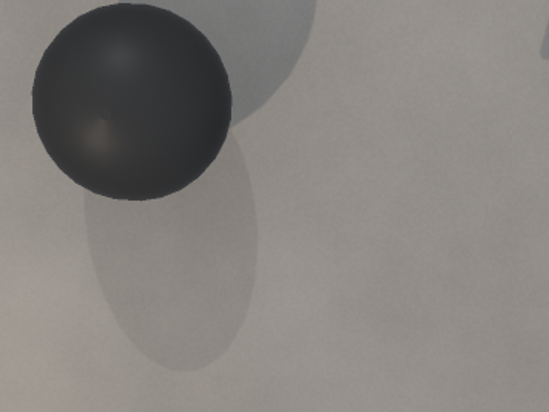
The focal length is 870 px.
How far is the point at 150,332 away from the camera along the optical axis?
0.211 meters

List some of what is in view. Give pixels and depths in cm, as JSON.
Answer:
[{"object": "ball", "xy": [131, 102], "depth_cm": 15.9}]

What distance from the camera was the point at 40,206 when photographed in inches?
8.13

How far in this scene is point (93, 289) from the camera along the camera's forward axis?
8.26 inches

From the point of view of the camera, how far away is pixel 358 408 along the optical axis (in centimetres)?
21.0

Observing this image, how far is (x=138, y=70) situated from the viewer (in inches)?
6.27

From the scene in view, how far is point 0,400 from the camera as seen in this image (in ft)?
0.718

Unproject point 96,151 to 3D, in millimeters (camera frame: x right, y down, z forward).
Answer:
(-33, -10, 163)

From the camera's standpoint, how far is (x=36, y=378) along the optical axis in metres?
0.216

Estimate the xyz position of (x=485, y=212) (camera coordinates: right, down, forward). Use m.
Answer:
(0.048, 0.001, 0.196)

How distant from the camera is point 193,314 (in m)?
0.209
